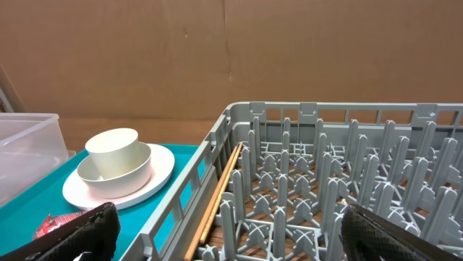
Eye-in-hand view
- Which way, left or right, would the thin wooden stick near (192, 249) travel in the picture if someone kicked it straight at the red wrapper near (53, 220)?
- Left.
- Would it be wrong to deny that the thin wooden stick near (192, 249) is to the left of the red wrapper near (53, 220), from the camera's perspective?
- No.
